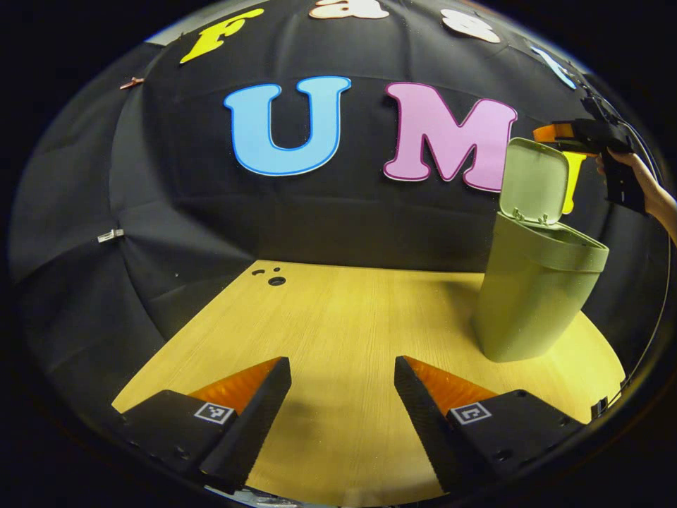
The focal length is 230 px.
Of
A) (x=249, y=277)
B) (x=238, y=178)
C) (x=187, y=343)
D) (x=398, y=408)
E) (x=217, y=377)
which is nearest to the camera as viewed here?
(x=398, y=408)

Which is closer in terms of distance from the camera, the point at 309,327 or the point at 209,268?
the point at 309,327

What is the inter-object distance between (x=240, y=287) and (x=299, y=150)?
0.461 meters

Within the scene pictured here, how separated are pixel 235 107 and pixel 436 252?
0.756 metres

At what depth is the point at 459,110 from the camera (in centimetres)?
39.9

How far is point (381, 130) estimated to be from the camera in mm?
466

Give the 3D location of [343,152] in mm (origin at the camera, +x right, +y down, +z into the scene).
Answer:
(11, -283, 506)

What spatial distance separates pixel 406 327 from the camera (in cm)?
46.7

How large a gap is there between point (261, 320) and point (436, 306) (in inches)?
17.32

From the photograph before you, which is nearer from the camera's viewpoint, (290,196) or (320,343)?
(320,343)

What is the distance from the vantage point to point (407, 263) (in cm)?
67.8

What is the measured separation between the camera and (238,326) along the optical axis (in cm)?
45.5

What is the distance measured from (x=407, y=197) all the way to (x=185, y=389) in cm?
69.6

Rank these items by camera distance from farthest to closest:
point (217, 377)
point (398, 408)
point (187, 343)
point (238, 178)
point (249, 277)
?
point (249, 277) > point (238, 178) > point (187, 343) > point (217, 377) > point (398, 408)

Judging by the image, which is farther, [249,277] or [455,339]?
[249,277]

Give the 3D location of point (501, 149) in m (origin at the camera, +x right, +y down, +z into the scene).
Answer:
(0.432, -0.321, 0.422)

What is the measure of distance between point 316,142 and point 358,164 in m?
0.122

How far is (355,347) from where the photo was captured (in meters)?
0.412

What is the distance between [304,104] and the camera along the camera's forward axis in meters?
0.444

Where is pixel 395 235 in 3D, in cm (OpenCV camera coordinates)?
(16.3, -6.1, 62.3)

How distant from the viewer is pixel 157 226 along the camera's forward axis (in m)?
0.590

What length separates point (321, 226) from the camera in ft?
2.095

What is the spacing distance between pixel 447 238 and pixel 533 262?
1.194ft
